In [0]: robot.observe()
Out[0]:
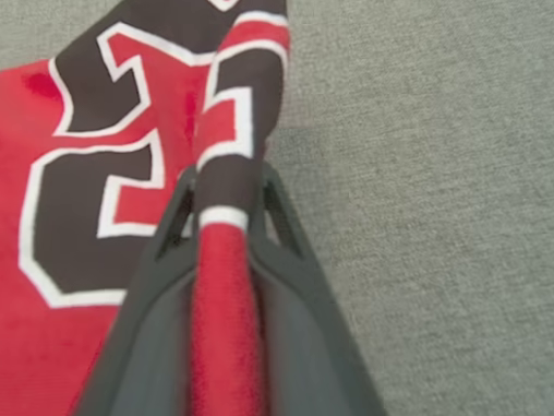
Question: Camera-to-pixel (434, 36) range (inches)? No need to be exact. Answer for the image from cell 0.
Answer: About 8 inches.

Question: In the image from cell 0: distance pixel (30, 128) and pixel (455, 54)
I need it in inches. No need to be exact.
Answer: About 6 inches.

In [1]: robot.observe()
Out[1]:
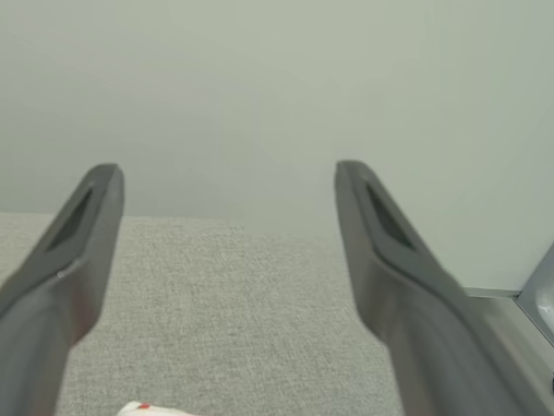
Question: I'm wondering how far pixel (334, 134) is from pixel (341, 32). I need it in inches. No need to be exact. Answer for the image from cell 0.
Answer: About 2 inches.

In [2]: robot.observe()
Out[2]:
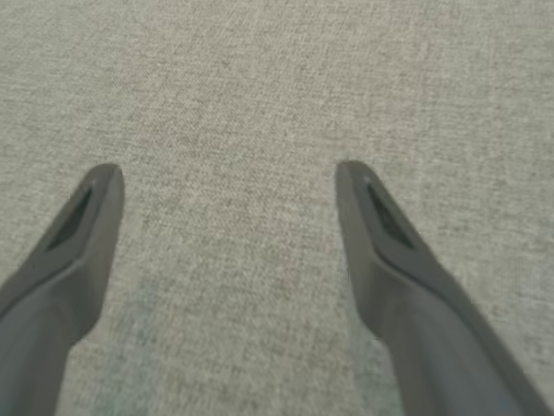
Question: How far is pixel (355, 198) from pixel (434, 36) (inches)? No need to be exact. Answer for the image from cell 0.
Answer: About 3 inches.

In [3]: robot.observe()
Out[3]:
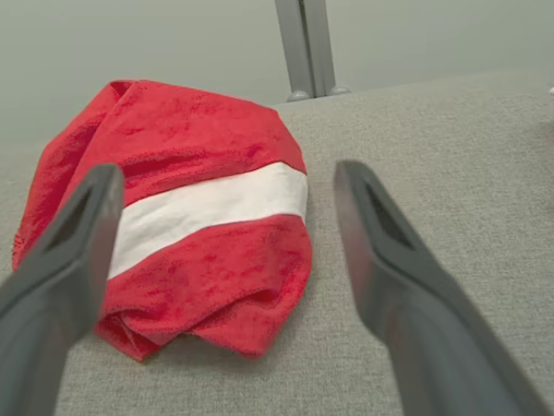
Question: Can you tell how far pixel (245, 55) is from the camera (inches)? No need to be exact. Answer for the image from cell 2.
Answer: About 7 inches.

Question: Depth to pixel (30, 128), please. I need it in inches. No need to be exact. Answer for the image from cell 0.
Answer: About 5 inches.

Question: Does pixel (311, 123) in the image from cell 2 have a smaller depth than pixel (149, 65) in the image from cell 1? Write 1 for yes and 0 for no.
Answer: 1

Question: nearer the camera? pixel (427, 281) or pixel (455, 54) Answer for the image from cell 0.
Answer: Pixel (427, 281).

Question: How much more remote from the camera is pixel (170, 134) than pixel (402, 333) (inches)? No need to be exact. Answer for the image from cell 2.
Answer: About 3 inches.

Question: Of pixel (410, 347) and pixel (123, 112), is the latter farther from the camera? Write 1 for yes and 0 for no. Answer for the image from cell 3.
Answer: 1

